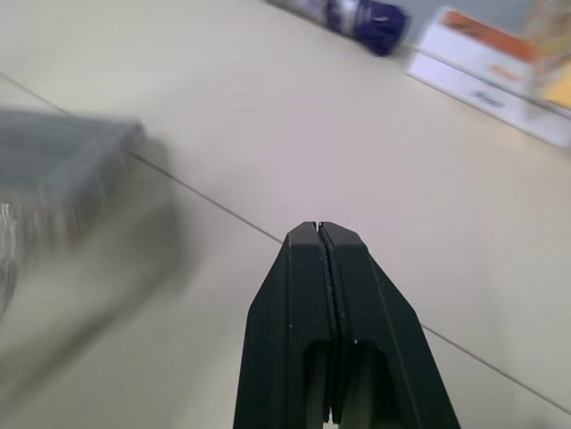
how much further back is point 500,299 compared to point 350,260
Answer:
13.6 centimetres more distance.
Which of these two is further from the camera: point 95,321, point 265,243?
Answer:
That would be point 265,243.
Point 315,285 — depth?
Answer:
Approximately 6.7 centimetres.
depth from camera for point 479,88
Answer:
Point 479,88 sits about 38.3 centimetres away.
